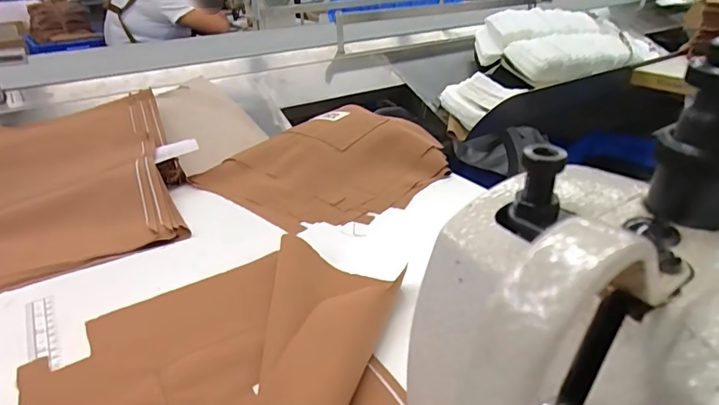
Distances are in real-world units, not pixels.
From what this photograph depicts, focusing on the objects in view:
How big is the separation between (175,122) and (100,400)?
63.6 centimetres

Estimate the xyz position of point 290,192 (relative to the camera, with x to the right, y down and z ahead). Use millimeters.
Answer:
(-88, -13, 594)

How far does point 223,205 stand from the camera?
586mm

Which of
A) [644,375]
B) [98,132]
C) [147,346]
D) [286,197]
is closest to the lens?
[644,375]

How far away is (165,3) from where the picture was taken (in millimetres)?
1821

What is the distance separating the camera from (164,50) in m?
1.218

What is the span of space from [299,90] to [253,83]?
10.4 centimetres

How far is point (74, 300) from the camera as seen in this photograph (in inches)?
17.15

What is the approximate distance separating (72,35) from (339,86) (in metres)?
1.690

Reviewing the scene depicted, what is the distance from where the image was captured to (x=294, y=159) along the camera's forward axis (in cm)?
64.5

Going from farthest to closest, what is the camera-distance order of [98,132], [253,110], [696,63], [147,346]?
[696,63], [253,110], [98,132], [147,346]

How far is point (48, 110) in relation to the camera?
834 mm

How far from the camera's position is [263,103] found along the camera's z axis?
0.966 meters

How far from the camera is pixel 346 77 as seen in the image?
106.1 centimetres

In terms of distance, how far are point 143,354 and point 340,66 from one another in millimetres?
872

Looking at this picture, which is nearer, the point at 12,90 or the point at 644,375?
the point at 644,375

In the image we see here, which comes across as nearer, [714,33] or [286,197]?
[286,197]

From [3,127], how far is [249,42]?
63.7 cm

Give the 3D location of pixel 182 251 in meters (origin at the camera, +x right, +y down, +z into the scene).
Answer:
(-0.194, 0.054, 0.510)

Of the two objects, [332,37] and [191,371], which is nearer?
[191,371]

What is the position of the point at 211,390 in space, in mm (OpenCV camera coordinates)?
(-108, 137, 339)

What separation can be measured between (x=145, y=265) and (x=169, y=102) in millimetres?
488

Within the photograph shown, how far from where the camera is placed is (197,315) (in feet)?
1.324
